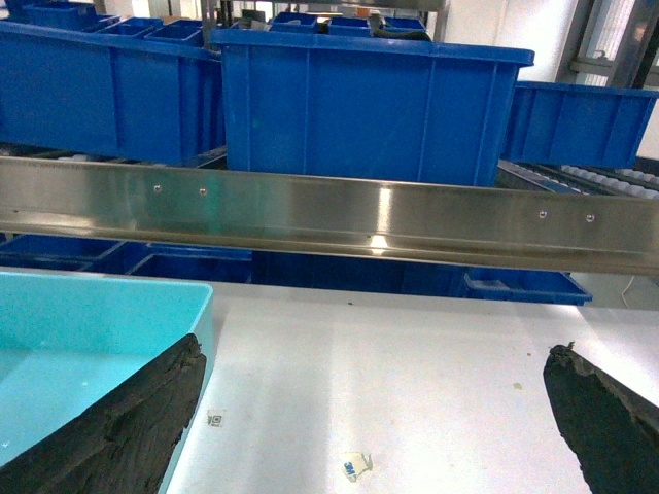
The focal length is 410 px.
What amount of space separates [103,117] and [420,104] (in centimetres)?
47.2

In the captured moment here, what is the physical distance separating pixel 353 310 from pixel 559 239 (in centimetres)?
27.7

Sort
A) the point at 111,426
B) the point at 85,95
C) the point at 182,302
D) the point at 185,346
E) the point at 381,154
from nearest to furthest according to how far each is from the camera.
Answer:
the point at 111,426
the point at 185,346
the point at 182,302
the point at 381,154
the point at 85,95

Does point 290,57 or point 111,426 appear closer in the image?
point 111,426

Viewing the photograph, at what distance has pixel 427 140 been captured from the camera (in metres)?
0.487

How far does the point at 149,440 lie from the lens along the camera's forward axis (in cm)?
7.7

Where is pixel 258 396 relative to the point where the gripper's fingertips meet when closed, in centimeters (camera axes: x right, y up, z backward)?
(-9.1, -12.3, -32.3)

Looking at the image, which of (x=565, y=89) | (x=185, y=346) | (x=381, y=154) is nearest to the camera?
(x=185, y=346)

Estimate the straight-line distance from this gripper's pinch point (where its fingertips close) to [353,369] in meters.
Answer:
0.383

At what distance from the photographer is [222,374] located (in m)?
0.448

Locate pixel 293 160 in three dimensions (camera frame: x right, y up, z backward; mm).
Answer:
(-53, 115, -499)

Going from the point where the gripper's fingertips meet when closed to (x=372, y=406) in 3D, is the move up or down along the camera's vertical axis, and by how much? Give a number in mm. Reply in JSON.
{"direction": "down", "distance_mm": 133}

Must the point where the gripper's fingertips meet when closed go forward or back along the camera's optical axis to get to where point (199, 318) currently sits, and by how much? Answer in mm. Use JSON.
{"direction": "forward", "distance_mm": 270}

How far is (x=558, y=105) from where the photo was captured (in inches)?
34.58

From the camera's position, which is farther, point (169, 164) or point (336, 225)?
point (169, 164)

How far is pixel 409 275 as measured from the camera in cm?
89.7

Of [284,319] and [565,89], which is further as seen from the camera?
[565,89]

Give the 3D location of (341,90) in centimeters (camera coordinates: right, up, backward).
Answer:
(0.4, 18.6, -46.2)

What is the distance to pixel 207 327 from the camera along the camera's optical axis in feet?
1.305

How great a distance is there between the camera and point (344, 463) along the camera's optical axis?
366mm

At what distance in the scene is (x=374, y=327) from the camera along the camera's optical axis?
1.758 ft

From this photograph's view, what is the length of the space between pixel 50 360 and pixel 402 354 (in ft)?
1.289

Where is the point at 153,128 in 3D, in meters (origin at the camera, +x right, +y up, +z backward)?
(-0.278, 0.193, -0.621)

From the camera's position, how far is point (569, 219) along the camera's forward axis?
0.504m

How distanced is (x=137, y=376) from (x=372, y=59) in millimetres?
442

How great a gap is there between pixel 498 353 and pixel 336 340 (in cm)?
20.2

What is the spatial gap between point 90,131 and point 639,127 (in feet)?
3.503
